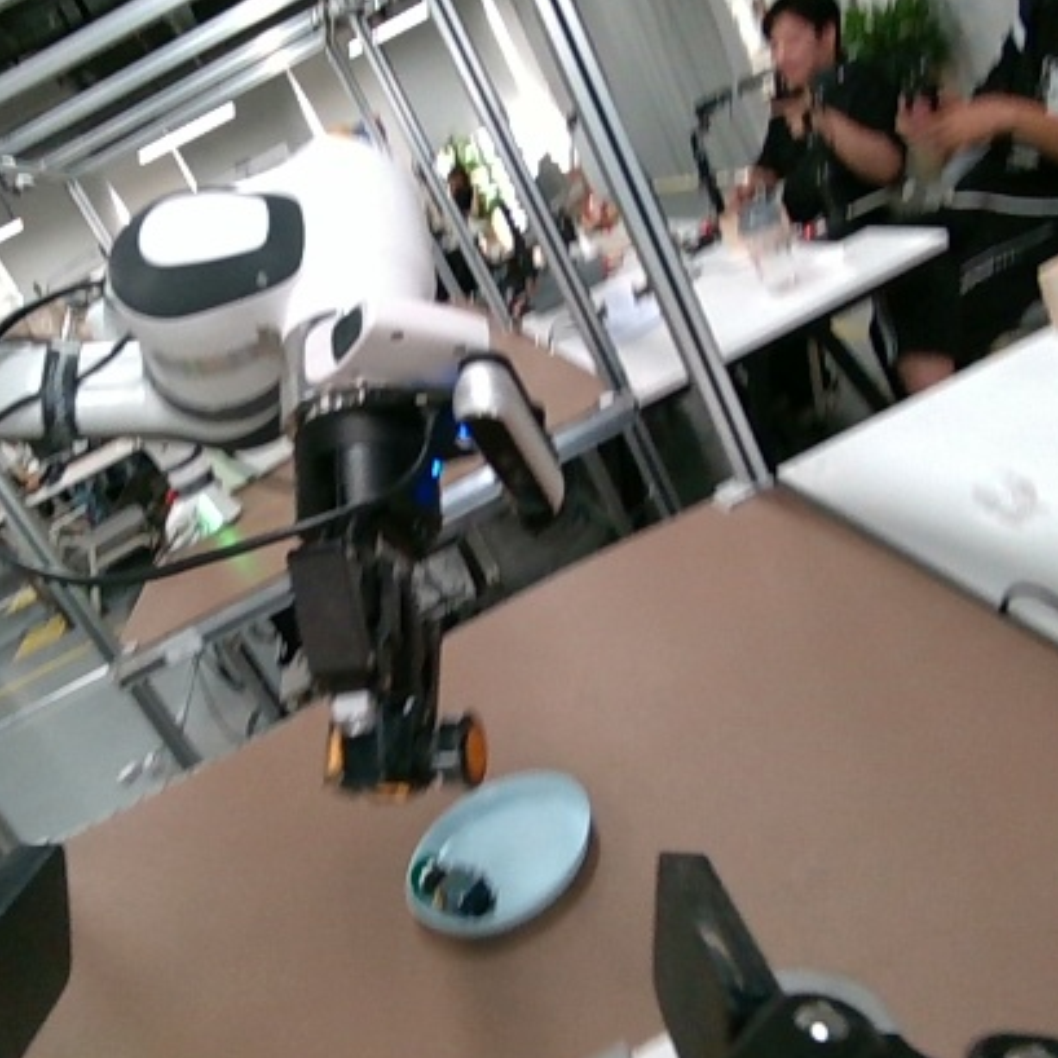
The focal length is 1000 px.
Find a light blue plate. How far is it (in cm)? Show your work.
Location: (521, 829)
Edges: (430, 925), (573, 782)
Size in the image = sqrt((573 - 430)^2 + (925 - 782)^2) = 202 px
Real size: about 18.8 cm
Distance from the camera = focal length * real size / size in the image = 1000 * 18.8 / 202 = 93.1 cm
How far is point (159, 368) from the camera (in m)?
0.573
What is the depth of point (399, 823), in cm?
105.2
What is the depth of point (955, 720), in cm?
81.2
